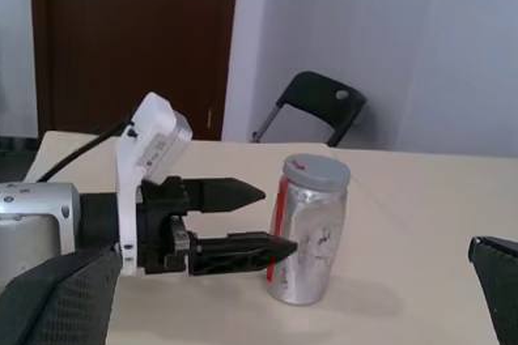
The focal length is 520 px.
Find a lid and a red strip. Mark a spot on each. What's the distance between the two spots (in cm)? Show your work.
Lid: at (323, 174), depth: about 37.3 cm
Red strip: at (283, 184), depth: about 38.0 cm
Offset across the image: about 3.0 cm
Depth offset = 38.0 - 37.3 = 0.7 cm
Total distance = sqrt(offset across the image^2 + depth offset^2) = sqrt(3.0^2 + 0.7^2) = 3.1 cm
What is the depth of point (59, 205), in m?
0.302
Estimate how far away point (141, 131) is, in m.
0.292
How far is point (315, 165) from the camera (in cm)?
38.7
